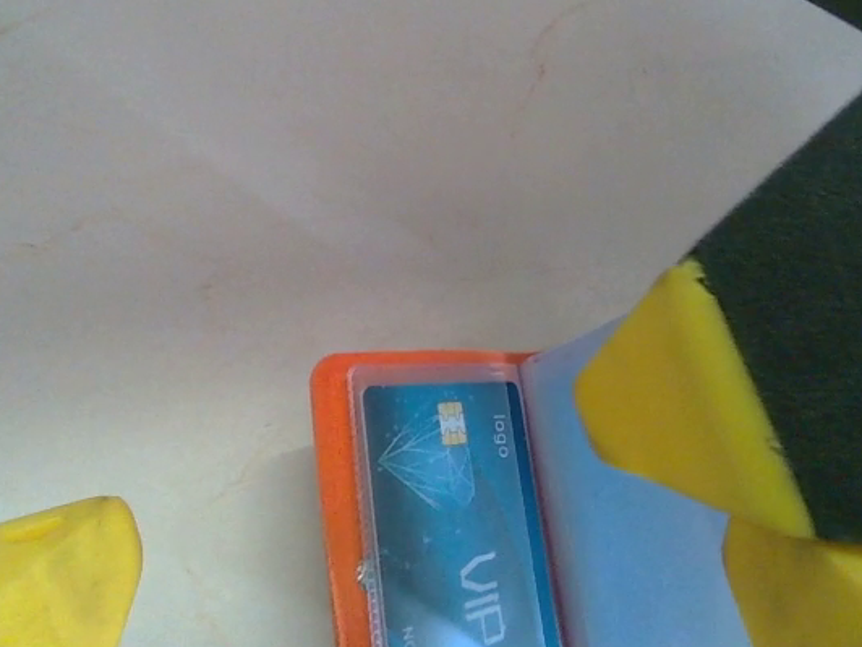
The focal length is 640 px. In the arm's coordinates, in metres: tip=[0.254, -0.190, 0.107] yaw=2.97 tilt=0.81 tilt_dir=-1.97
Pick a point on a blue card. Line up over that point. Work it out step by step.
Blue card: at (460, 574)
Going straight down, the gripper lands at: (374, 523)
Offset right in the picture ≈ 0.022 m
Offset up in the picture ≈ -0.012 m
Picture right, in the arm's axes = (cos(yaw), sin(yaw)) = (cos(2.97), sin(2.97)) = (-0.985, 0.171)
Picture up, in the arm's axes = (-sin(yaw), cos(yaw)) = (-0.171, -0.985)
Move = offset right × picture right + offset up × picture up = 0.022 × (-0.985, 0.171) + (-0.012) × (-0.171, -0.985) = (-0.020, 0.016) m
Goal = tip + move = (0.254, -0.190) + (-0.020, 0.016) = (0.234, -0.174) m
Distance to move = √((-0.020)² + 0.016²) = 0.026 m
Lined up to begin with (within 0.02 m)? 0.026 ≥ 0.02, so no
